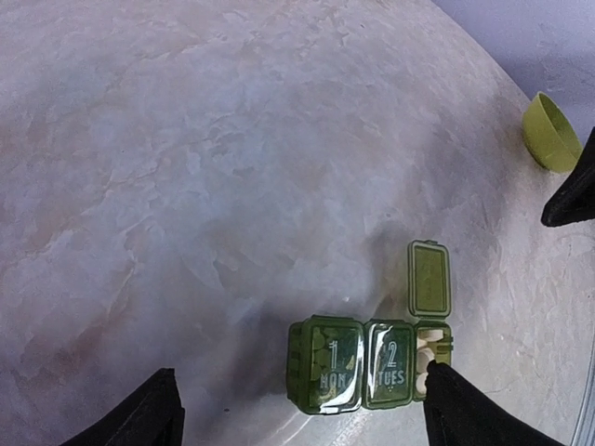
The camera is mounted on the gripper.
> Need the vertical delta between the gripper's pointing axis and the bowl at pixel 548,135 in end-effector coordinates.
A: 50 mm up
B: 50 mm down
A
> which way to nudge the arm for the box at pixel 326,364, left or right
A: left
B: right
B
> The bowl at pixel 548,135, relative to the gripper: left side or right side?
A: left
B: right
B
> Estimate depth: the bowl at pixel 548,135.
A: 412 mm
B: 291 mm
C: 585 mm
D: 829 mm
B
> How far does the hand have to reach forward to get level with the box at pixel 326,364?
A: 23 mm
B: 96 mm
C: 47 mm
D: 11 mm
A
